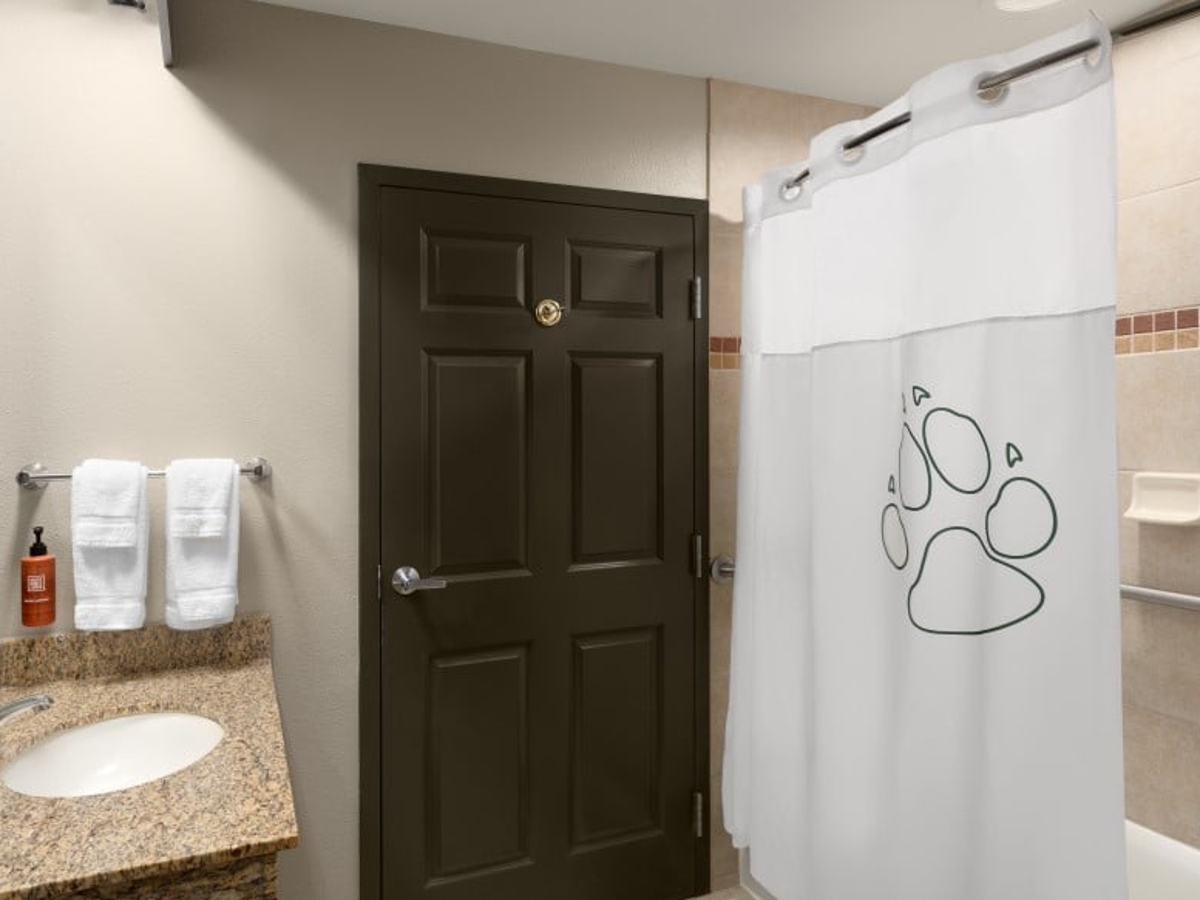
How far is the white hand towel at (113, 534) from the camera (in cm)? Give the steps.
Edge pixels: (109, 459), (109, 631)
Physical size ≈ 39.3 cm
Size in the image = 631 − 459 = 172 px
Focal length ≈ 740 px
Depth = focal length × physical size ÷ size in the image = 740 × 39.3 ÷ 172 = 169.1 cm
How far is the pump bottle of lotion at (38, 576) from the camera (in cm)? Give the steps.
Edge pixels: (38, 526), (38, 628)
Physical size ≈ 22.7 cm
Size in the image = 628 − 526 = 102 px
Depth = focal length × physical size ÷ size in the image = 740 × 22.7 ÷ 102 = 164.7 cm
